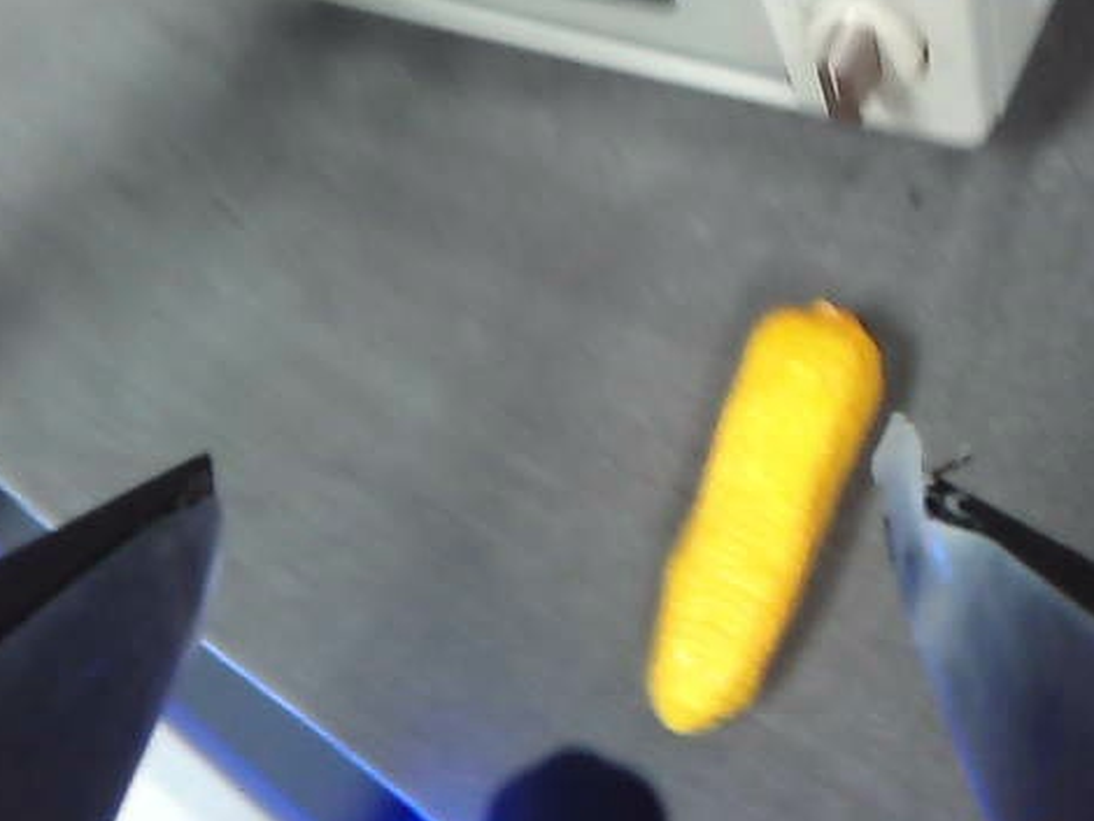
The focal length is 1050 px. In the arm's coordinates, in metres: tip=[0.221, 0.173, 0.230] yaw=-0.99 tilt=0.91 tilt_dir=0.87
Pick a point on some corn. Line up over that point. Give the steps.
Corn: at (808, 384)
Where the gripper would land: (804, 694)
Error right in the image ≈ 0.014 m
Error up in the image ≈ 0.087 m
Image right, in the arm's axes = (cos(yaw), sin(yaw)) = (cos(-0.99), sin(-0.99)) = (0.549, -0.836)
Image up, in the arm's axes = (-sin(yaw), cos(yaw)) = (0.836, 0.549)
Move = error right × image right + error up × image up = 0.014 × (0.549, -0.836) + 0.087 × (0.836, 0.549) = (0.080, 0.036) m
Goal = tip + move = (0.221, 0.173) + (0.080, 0.036) = (0.301, 0.209) m
Length of the move = √(0.080² + 0.036²) = 0.088 m
Already lined up (within 0.02 m)? 0.088 ≥ 0.02, so no
